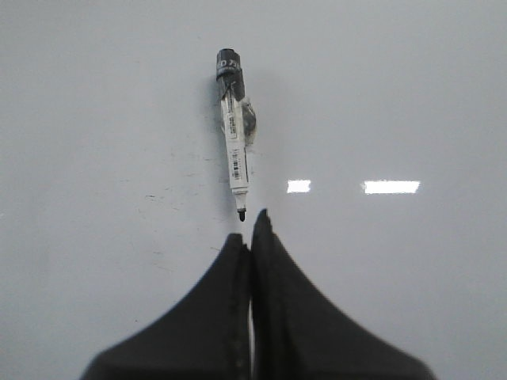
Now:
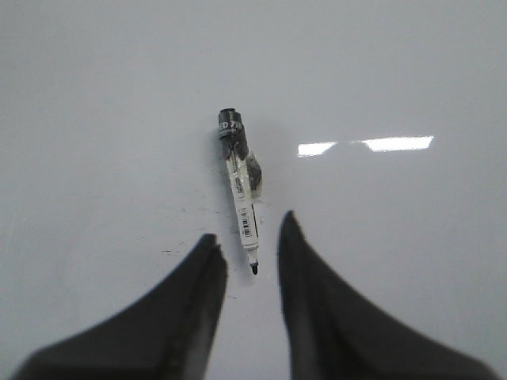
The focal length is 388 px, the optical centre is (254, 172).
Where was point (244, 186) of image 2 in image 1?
[237, 127]
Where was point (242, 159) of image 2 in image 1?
[238, 100]
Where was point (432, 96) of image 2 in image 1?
[430, 59]
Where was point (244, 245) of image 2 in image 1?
[232, 189]
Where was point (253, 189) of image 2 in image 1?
[247, 134]
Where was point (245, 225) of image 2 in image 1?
[235, 167]
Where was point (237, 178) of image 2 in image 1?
[231, 118]
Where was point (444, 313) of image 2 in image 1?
[436, 279]
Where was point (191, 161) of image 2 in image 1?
[184, 106]
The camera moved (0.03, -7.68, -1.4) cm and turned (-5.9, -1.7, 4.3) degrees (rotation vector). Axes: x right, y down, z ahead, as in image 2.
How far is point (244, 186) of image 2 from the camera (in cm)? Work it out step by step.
Match in image 1: (237, 127)
Lens distortion: small
Without the rotation = (237, 127) rotated by (5.9, 1.7, -4.3) degrees = (243, 87)
Parallax in y = 87 - 186 = -99 px
Pixels from centre = 87 - 172 = -85 px
Depth = (focal length * move down - pixels from centre * move ahead) / parallax = (388 * (-7.68) - (-85) * (-1.4)) / (-99) = (-2979.84 - 119) / (-99) = -3098.84 / (-99) = 31.3 cm
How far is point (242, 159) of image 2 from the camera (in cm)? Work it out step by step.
Match in image 1: (238, 100)
Lens distortion: small
Without the rotation = (238, 100) rotated by (5.9, 1.7, -4.3) degrees = (242, 59)
Parallax in y = 59 - 159 = -100 px
Pixels from centre = 59 - 172 = -113 px
Depth = (focal length * move down - pixels from centre * move ahead) / parallax = (388 * (-7.68) - (-113) * (-1.4)) / (-100) = (-2979.84 - 158.2) / (-100) = -3138.04 / (-100) = 31.4 cm
